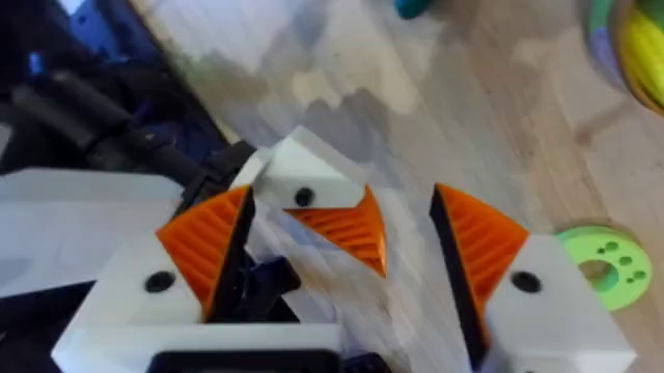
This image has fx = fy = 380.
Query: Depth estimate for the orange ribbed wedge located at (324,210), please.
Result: Approximately 8.4 inches
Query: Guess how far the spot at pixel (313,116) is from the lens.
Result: Approximately 14.5 inches
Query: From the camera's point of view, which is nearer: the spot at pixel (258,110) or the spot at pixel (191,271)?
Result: The spot at pixel (191,271)
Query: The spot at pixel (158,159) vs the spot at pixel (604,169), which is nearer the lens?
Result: The spot at pixel (158,159)
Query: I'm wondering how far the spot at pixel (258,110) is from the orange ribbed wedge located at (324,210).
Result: Approximately 7.9 inches
